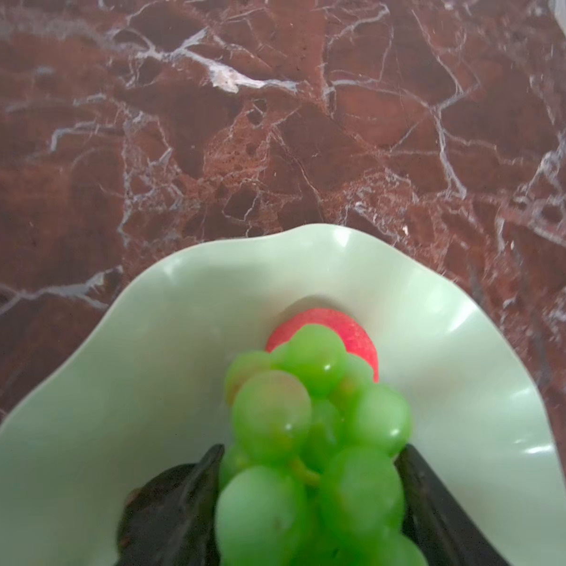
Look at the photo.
**remaining end effector advance to the bowl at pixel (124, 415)?**
The forward offset of the bowl from the gripper's fingertips along the approach axis is 2.6 cm.

**What's the horizontal offset of the bowl from the tool tip in this view?**
Compared with the fingertips, the bowl sits off to the side by 7.1 cm left.

